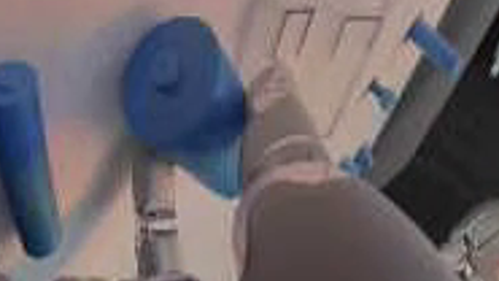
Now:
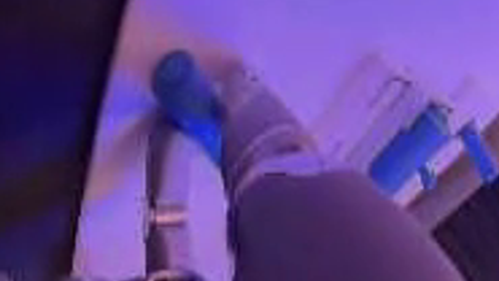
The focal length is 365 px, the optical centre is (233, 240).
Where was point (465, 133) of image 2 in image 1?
[415, 34]
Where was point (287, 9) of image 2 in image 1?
[124, 1]
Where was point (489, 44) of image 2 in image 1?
out of view
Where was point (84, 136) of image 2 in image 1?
out of view
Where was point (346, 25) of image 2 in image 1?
out of view
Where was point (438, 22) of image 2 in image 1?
out of view
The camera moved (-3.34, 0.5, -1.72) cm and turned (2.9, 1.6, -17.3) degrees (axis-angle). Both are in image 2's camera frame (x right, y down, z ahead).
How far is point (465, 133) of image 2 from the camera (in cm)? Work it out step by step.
Same point in image 1: (415, 34)
Lens distortion: too large to triangulate
Estimated depth ≈ 25.6 cm
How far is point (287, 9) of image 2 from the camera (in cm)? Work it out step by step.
Same point in image 1: (124, 1)
Lens distortion: too large to triangulate
Estimated depth ≈ 10.8 cm
